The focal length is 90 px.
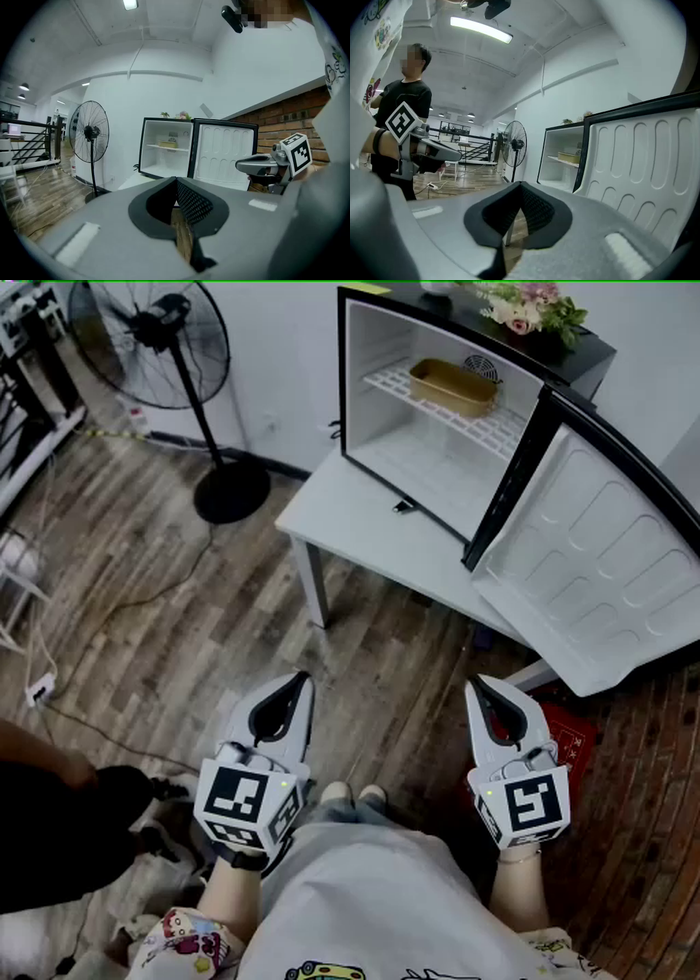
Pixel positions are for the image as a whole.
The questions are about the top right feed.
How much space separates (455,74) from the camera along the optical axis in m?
2.26

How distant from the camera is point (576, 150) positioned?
2.016ft

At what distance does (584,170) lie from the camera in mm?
276

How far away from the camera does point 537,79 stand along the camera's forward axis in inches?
63.39

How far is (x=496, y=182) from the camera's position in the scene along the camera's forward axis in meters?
2.02

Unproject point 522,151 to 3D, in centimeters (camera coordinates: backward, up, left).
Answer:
(-168.8, -22.5, 4.4)

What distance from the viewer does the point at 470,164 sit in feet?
9.06

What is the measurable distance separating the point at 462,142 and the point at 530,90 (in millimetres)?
2355

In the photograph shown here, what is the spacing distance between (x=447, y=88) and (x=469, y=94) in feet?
3.81

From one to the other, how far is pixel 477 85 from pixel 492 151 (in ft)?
9.54

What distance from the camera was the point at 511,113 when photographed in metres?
3.04

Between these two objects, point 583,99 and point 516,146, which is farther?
point 516,146

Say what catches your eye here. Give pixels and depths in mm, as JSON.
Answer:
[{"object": "container", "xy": [570, 157], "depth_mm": 511}]

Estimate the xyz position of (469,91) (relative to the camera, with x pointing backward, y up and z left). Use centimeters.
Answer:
(-343.0, 231.9, 265.7)

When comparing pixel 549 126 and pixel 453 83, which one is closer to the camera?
pixel 549 126

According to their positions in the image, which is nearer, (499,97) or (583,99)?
(583,99)

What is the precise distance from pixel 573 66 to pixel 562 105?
618 mm

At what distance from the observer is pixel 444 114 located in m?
3.79
